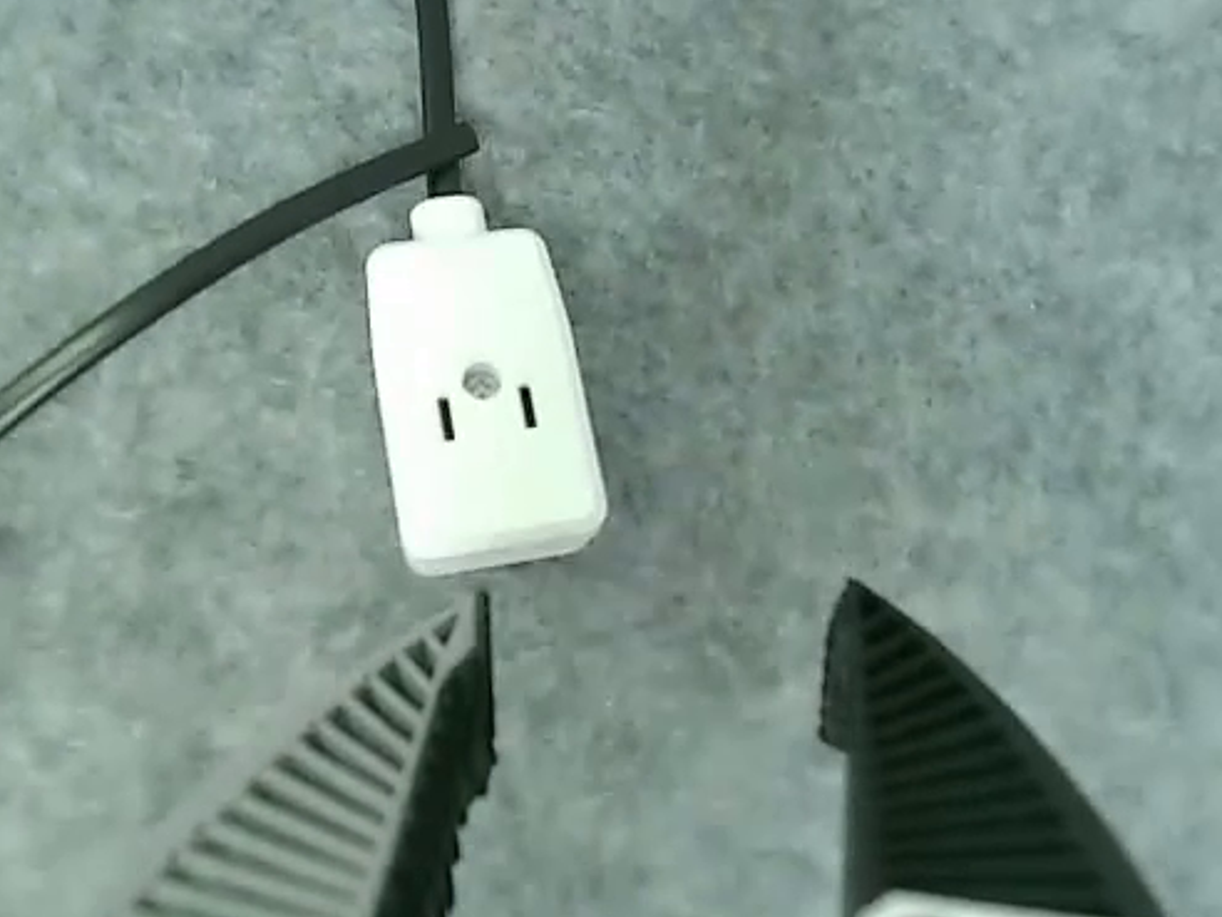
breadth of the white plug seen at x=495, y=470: 2.9 centimeters
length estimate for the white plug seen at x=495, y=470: 5.6 centimeters
